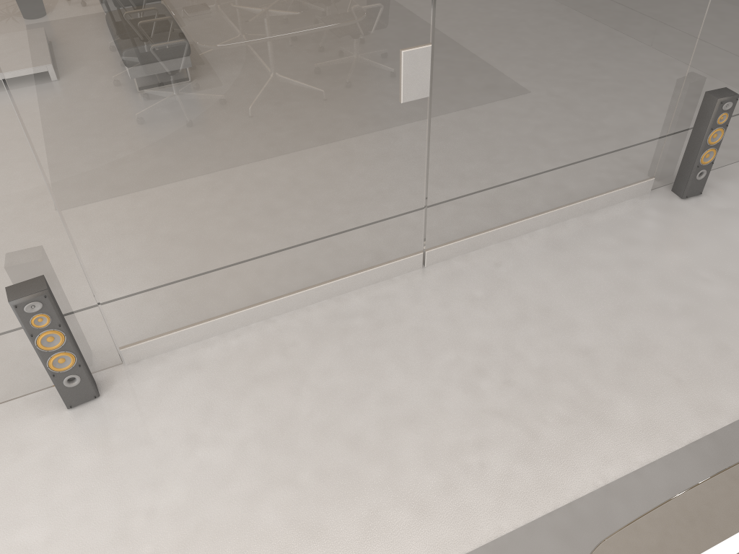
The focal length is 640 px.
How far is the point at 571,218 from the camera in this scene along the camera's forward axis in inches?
160

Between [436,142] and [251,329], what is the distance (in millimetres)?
1371

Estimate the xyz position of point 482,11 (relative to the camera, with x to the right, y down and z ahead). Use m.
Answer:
(0.51, -1.19, 2.88)

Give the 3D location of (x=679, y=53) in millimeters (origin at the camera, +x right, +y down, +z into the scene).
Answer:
(1737, -1251, 3586)

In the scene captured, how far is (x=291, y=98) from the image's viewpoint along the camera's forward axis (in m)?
2.74

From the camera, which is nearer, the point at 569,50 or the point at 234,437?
the point at 234,437

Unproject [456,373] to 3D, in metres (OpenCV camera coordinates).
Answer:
(0.43, 0.47, 3.15)

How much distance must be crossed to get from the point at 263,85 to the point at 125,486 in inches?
70.6

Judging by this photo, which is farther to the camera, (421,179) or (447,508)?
(421,179)

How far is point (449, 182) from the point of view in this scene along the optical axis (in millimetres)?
3435

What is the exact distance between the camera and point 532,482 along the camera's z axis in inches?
106

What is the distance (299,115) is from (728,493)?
6.96 ft

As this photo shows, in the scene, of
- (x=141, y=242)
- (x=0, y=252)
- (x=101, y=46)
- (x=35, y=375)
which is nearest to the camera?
(x=101, y=46)

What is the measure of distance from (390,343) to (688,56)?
236cm

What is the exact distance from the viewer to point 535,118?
342 centimetres

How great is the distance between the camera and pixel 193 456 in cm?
283

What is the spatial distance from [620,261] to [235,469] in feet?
8.03

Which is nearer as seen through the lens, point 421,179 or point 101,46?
point 101,46

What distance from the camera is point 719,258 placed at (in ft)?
12.3

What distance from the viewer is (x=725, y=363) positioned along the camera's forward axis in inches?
124

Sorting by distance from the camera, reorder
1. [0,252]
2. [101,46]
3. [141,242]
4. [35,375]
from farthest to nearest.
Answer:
[35,375] > [141,242] > [0,252] > [101,46]

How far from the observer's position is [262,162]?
2870mm

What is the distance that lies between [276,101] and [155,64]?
51 cm
